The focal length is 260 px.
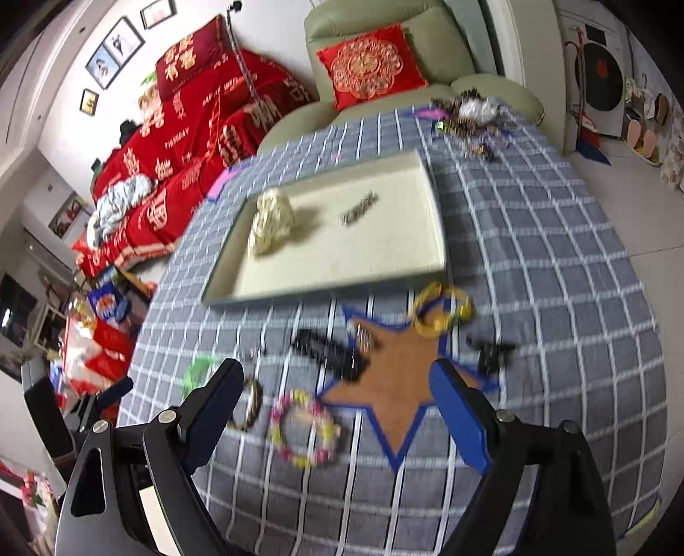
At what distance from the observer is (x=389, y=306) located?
0.24 m

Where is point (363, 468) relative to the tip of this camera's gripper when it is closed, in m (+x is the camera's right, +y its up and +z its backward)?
(0.021, -0.104, -0.046)

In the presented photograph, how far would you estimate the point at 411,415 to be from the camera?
0.607 ft

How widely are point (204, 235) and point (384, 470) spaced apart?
50.7cm

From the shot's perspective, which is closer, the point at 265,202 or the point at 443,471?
the point at 443,471

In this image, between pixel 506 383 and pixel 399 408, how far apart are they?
0.09m

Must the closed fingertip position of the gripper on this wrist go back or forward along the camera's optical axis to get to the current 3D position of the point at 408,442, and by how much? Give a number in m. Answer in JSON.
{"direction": "forward", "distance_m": 0.045}

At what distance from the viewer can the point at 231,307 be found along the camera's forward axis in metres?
0.31

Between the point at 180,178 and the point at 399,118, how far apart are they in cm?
133.1

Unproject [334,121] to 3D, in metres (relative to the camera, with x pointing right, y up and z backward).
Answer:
(0.000, 0.664, -0.867)

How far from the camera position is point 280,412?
225 millimetres

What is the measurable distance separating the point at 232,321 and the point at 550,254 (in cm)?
37.6

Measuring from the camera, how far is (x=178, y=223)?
1.33m

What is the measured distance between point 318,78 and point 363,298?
4.310 ft

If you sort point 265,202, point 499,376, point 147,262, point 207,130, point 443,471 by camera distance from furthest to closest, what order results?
point 147,262
point 207,130
point 265,202
point 499,376
point 443,471

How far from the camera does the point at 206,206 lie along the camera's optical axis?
22.33 inches

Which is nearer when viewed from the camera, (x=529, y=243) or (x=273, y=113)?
(x=529, y=243)

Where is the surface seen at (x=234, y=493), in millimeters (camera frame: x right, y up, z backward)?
(-102, -204, -194)

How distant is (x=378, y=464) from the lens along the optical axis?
0.568 feet

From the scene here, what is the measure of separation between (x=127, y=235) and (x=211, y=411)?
2.08 m

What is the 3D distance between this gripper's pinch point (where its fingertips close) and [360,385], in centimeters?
9.9

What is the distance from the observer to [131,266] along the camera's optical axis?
1787 millimetres

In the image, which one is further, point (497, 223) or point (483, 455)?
point (497, 223)

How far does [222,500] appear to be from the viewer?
0.19 m

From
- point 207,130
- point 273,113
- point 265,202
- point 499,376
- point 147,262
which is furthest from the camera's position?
point 147,262

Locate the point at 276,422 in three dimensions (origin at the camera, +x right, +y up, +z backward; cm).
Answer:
(-5.4, -12.2, -22.1)

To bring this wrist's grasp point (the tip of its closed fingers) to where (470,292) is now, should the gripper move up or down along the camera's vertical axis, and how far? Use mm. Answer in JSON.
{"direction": "up", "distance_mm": 36}
